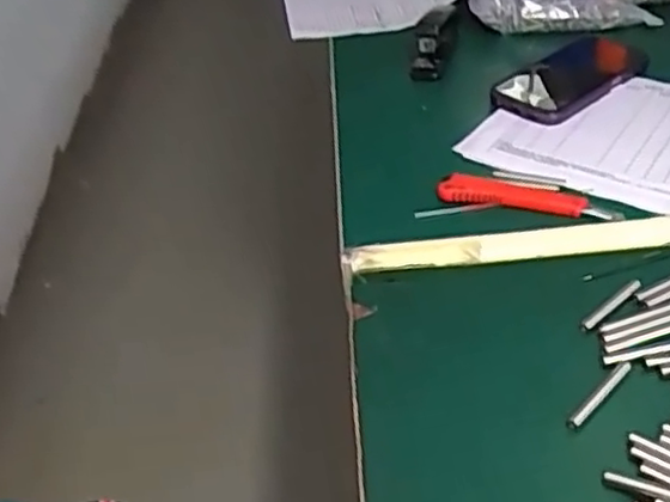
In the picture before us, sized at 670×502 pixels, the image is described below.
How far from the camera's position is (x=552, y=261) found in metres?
0.547

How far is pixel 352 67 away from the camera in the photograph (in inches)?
34.86

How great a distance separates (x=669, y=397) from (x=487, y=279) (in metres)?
0.153

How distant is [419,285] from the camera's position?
543mm

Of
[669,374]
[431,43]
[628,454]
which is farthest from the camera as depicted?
[431,43]

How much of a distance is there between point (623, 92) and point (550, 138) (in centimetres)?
11.4

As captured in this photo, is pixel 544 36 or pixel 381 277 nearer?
pixel 381 277

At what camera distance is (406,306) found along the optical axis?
523 mm

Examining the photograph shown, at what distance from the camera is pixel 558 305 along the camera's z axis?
1.659 feet

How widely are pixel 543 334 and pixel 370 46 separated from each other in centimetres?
49.7

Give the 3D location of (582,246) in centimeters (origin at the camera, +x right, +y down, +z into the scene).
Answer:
(17.8, -0.3, 55.7)

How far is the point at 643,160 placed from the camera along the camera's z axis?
0.632 metres

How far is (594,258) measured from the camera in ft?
1.782

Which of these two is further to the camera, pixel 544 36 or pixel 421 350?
pixel 544 36

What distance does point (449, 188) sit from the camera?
0.604m

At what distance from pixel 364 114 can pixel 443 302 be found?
35.6 cm

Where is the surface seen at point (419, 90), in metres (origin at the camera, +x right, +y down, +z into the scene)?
(0.086, -0.162, 0.801)

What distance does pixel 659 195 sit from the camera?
591mm

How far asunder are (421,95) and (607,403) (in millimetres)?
438

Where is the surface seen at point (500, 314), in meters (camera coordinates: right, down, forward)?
(0.108, 0.042, 0.510)

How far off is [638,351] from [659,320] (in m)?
0.032

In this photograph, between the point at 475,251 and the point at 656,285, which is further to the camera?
the point at 475,251

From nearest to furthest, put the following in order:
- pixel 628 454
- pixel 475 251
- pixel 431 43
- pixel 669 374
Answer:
pixel 628 454
pixel 669 374
pixel 475 251
pixel 431 43
